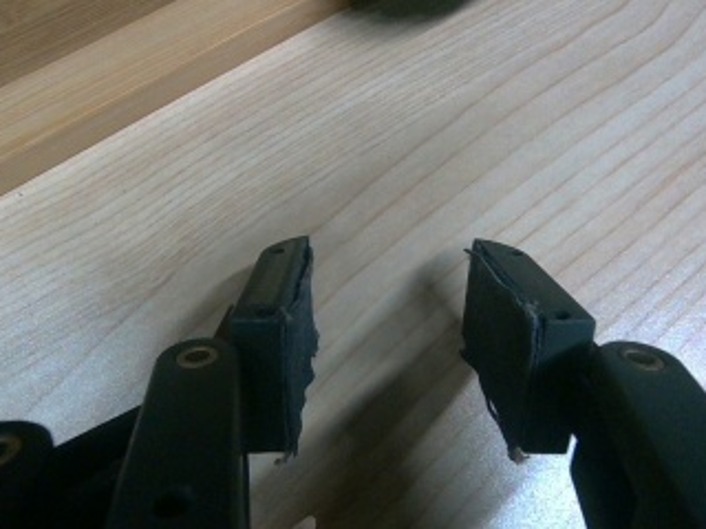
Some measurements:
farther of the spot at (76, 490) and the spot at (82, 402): the spot at (82, 402)
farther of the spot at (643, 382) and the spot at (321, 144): the spot at (321, 144)
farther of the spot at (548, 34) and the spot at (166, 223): the spot at (548, 34)
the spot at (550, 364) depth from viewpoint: 7.1 centimeters
